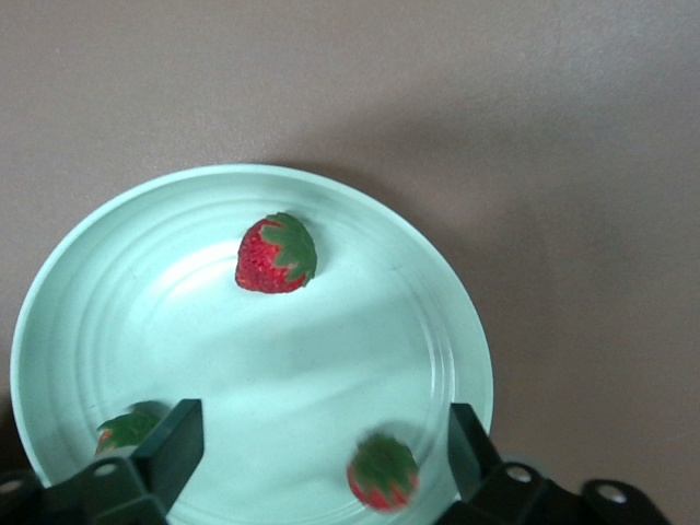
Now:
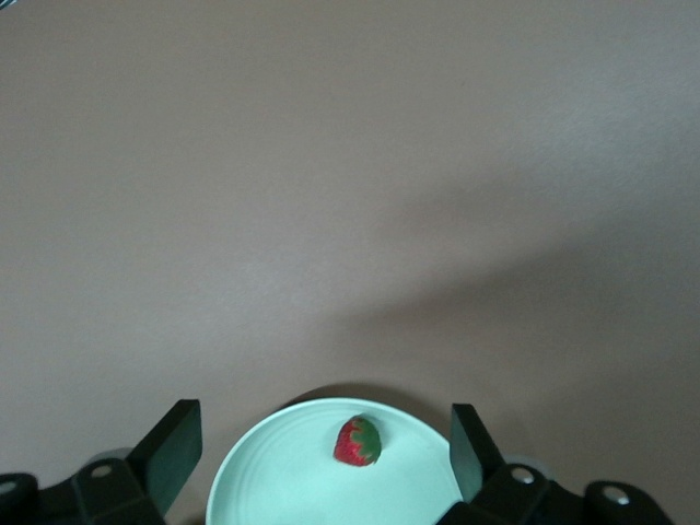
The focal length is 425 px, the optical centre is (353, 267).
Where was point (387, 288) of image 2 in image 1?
out of view
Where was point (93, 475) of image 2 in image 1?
on the gripper
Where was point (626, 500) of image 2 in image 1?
on the gripper
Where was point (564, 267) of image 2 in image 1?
out of view
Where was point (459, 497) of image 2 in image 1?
[438, 346]
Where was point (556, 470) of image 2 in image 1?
[581, 307]
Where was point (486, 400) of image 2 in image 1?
[488, 197]
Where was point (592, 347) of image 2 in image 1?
[663, 109]
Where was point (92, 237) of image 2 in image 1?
out of view
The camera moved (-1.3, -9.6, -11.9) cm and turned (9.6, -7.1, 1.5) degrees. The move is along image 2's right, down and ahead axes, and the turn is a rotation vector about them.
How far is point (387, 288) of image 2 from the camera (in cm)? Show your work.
Same point in image 1: out of view, so can't triangulate
Depth ≈ 30.1 cm
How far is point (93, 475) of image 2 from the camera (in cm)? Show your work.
Same point in image 1: it moves with the camera, so can't triangulate
Depth ≈ 10.2 cm
